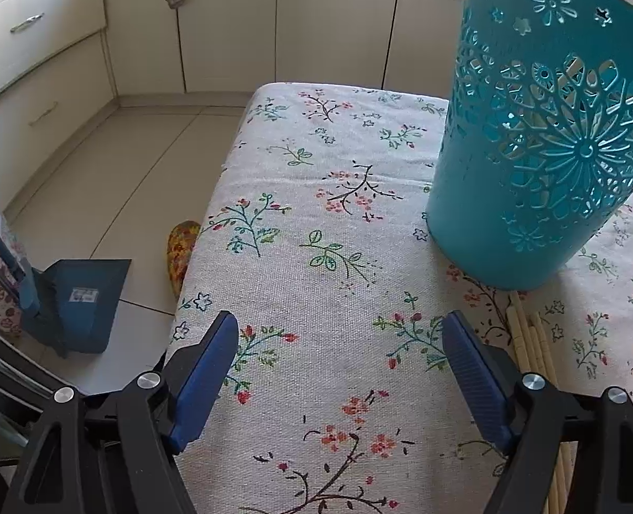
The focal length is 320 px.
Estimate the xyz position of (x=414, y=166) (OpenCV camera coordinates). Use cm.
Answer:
(7.3, -6.7, 22.5)

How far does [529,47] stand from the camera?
0.076m

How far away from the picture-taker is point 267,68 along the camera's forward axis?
95.7 cm

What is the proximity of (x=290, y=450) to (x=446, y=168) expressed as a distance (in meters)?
0.150

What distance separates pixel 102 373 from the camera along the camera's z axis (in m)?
0.500

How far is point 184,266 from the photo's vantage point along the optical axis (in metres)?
0.570

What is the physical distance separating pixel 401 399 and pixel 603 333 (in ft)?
0.476

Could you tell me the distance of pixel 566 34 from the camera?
0.061 meters

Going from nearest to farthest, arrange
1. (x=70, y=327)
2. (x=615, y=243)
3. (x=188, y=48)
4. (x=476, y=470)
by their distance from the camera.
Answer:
1. (x=476, y=470)
2. (x=615, y=243)
3. (x=70, y=327)
4. (x=188, y=48)

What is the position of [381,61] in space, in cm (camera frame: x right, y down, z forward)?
(20.0, -62.3, 88.0)

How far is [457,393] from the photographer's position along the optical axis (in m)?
0.127

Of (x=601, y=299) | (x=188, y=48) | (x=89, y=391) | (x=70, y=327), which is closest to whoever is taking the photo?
(x=601, y=299)

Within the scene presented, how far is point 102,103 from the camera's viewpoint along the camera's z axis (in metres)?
1.013

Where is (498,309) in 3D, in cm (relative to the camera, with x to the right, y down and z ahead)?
(9.8, 3.1, 15.5)

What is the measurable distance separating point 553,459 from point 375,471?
80 millimetres

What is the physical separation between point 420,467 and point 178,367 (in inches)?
3.92

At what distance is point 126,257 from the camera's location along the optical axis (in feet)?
2.219

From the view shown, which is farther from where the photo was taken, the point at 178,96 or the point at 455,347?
the point at 178,96

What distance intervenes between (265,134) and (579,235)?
221mm

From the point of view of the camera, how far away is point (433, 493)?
9.8 centimetres

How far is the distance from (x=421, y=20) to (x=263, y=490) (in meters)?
1.075

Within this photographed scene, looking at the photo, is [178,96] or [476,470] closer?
[476,470]

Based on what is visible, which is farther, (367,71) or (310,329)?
(367,71)
